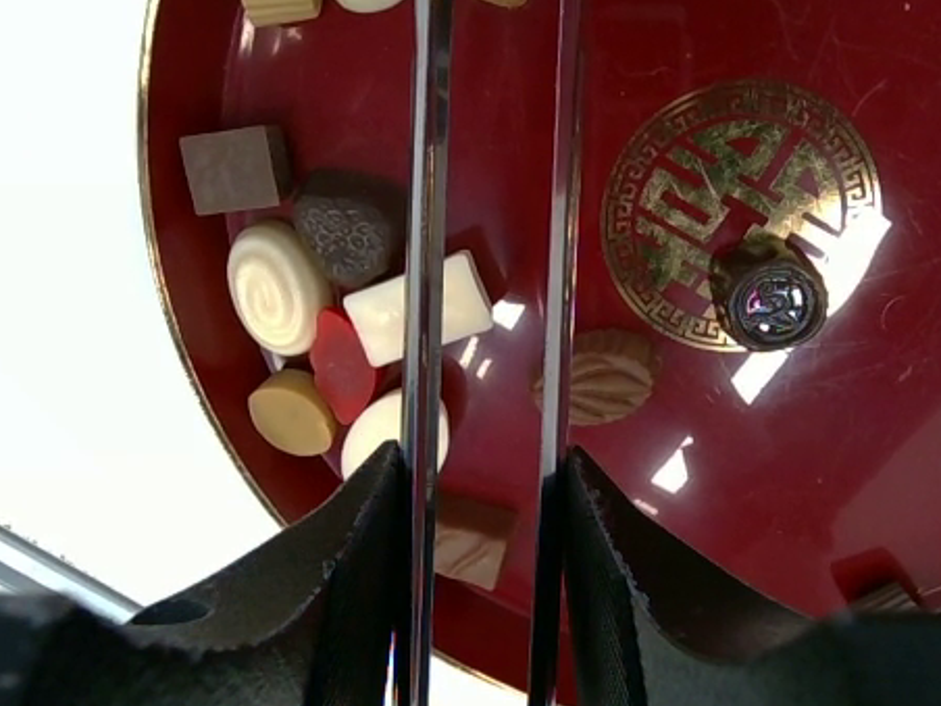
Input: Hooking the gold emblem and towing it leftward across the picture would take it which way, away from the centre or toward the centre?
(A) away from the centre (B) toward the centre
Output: B
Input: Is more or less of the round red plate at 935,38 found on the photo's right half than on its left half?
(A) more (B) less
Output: A
